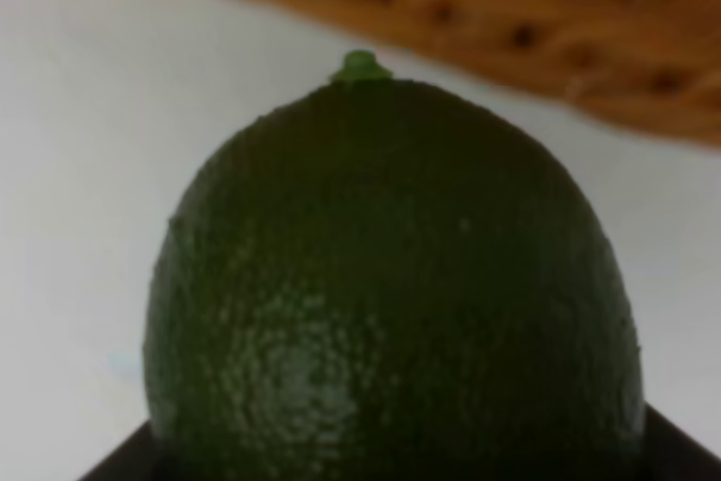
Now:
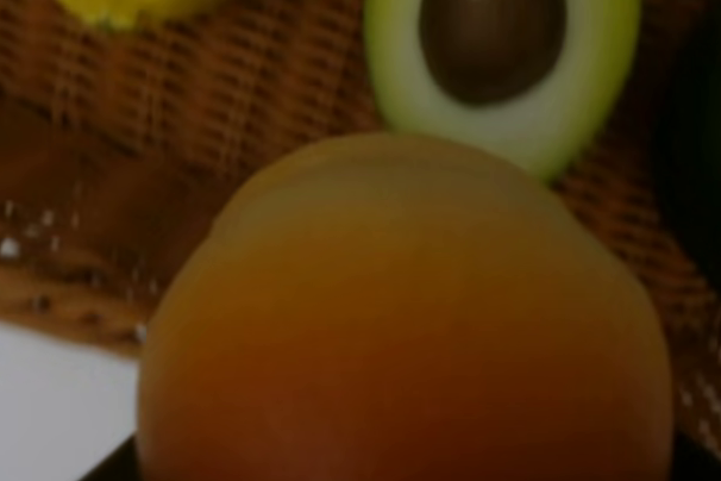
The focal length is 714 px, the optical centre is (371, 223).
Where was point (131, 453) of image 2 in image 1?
on the gripper
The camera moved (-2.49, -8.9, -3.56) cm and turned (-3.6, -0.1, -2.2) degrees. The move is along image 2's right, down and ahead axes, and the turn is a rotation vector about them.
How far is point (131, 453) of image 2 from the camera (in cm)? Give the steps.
Match in image 1: it moves with the camera, so can't triangulate
Estimated depth ≈ 11.5 cm
